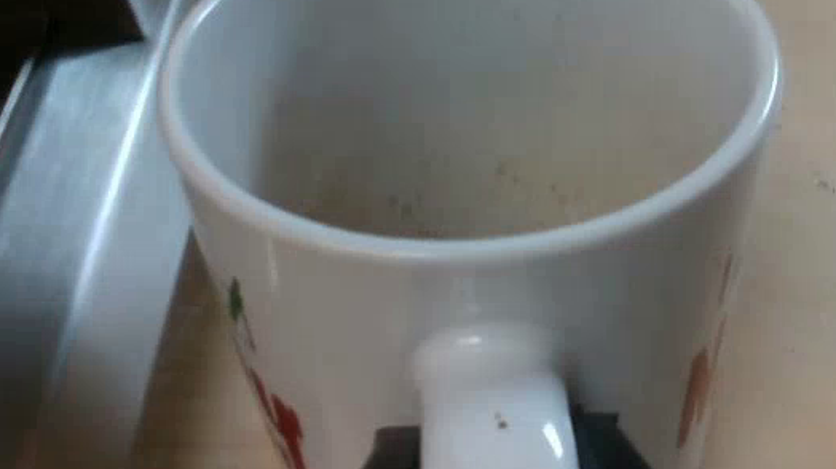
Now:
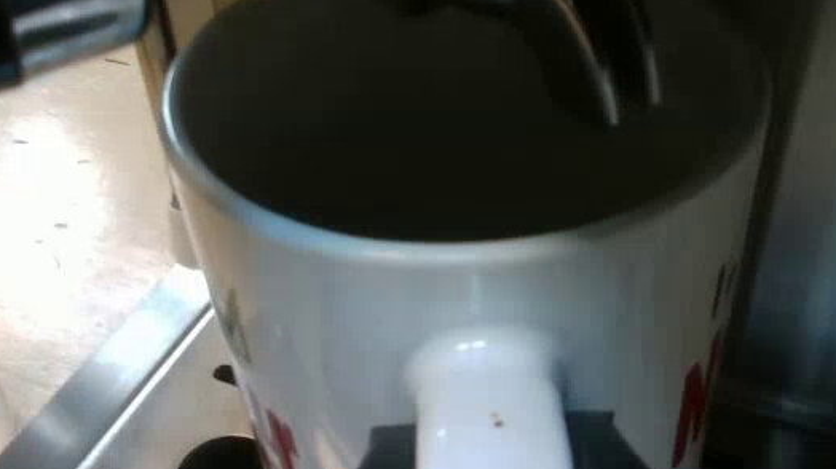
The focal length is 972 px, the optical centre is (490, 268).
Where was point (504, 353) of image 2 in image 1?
moved
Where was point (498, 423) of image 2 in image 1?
moved
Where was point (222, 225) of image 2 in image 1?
moved
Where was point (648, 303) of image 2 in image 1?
moved
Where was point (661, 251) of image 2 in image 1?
moved
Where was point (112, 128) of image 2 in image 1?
out of view
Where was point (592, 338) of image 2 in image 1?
moved
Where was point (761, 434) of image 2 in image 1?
out of view
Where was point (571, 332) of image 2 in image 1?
moved
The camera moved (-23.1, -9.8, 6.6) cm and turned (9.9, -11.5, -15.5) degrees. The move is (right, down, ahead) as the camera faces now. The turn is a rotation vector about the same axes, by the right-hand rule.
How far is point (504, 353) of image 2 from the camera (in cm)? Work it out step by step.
Same point in image 1: it moved, so can't triangulate
Estimated depth ~ 10.8 cm
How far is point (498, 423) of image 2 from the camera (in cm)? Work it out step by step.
Same point in image 1: it moved, so can't triangulate
Estimated depth ~ 9.9 cm
